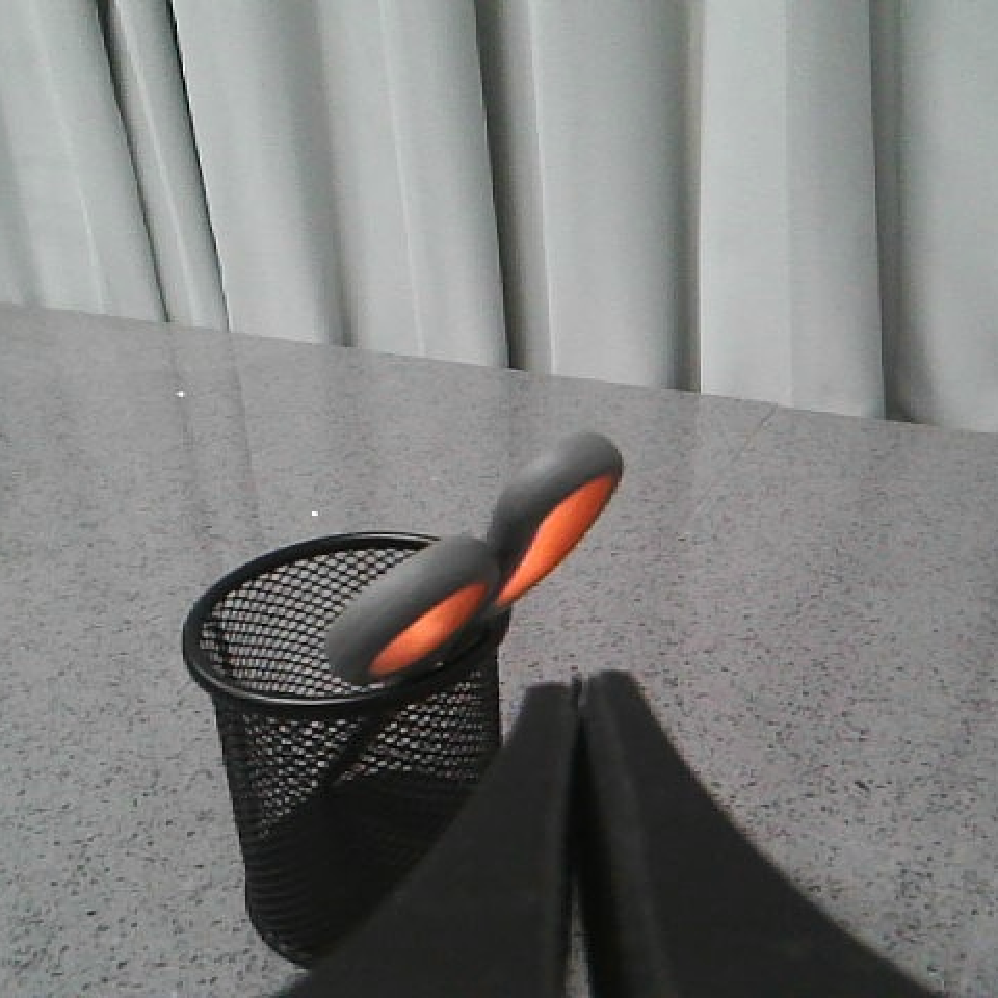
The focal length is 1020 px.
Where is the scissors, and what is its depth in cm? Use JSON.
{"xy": [396, 633], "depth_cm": 20.2}
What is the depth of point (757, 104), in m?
0.620
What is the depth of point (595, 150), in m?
0.681
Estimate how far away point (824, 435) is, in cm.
63.9
